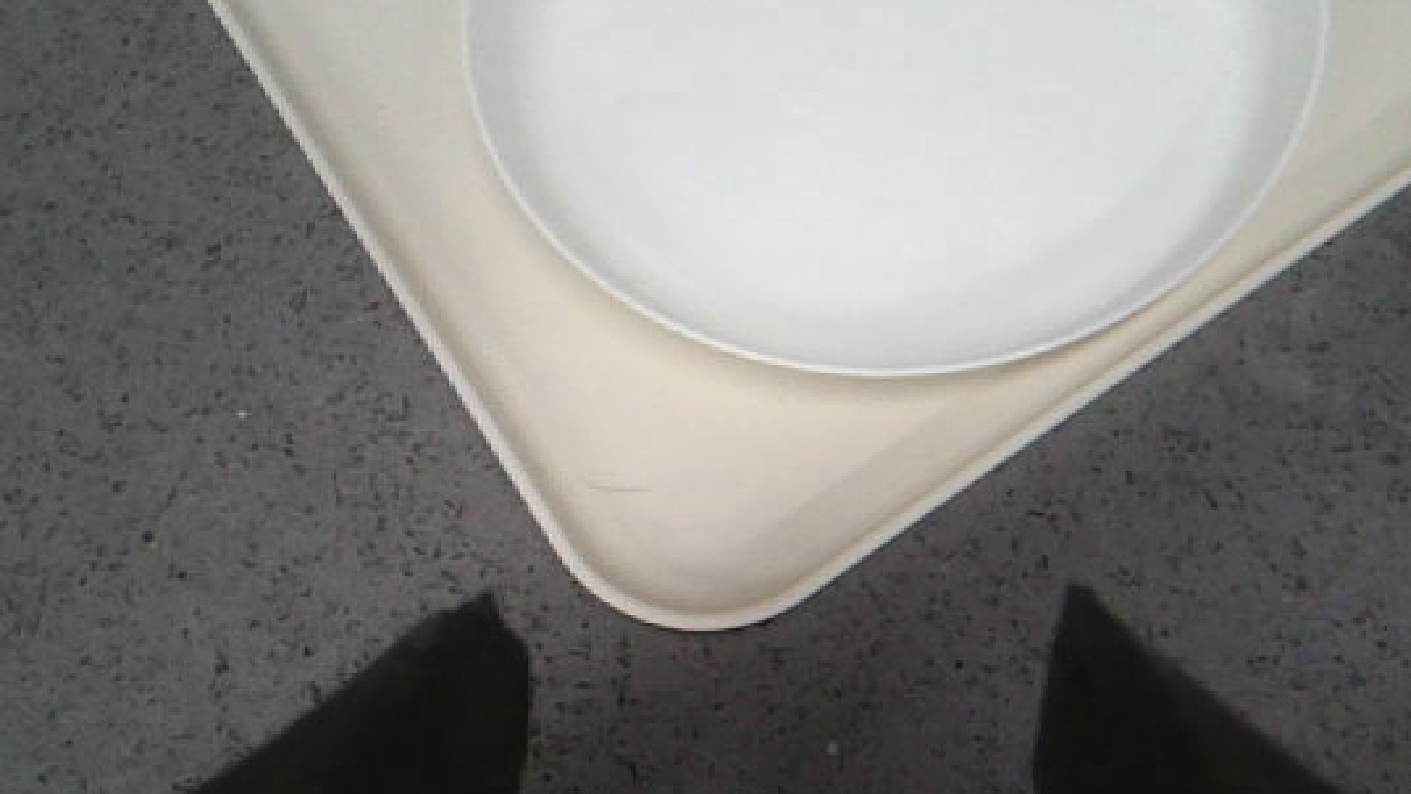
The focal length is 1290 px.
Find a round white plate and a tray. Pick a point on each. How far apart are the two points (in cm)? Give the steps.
Round white plate: at (857, 103), depth ≈ 28.9 cm
Tray: at (705, 485), depth ≈ 26.0 cm
Difference across the image ≈ 9.0 cm
Depth difference = 28.9 − 26.0 = 2.9 cm
Total distance = √(difference across the image² + depth difference²) = √(9.0² + 2.9²) = 9.5 cm
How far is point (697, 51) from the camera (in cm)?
29.6
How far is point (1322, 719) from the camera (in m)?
0.236
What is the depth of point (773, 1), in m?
0.300
